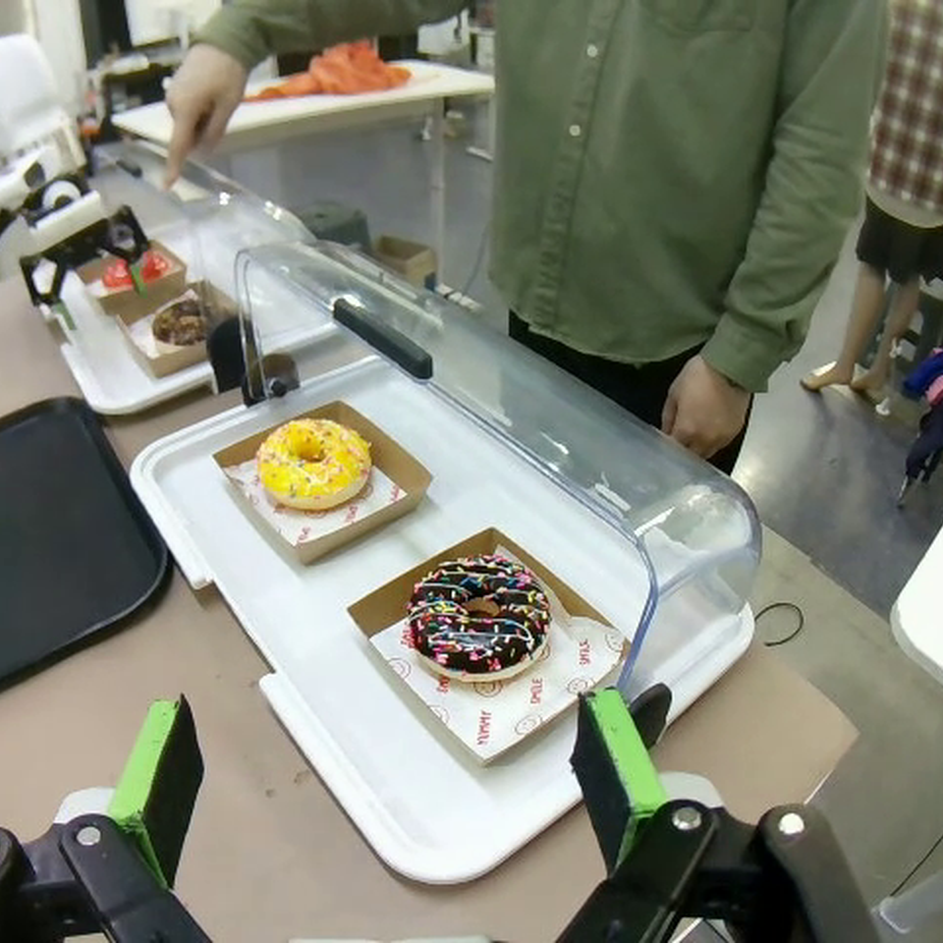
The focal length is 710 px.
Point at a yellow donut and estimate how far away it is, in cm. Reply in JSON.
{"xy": [315, 462], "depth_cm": 57.3}
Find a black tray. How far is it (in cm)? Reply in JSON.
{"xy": [18, 545], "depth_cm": 54.6}
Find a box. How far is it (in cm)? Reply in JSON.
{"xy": [490, 716], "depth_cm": 42.5}
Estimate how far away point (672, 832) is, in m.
0.085
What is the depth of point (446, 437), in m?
0.641
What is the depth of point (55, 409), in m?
0.691
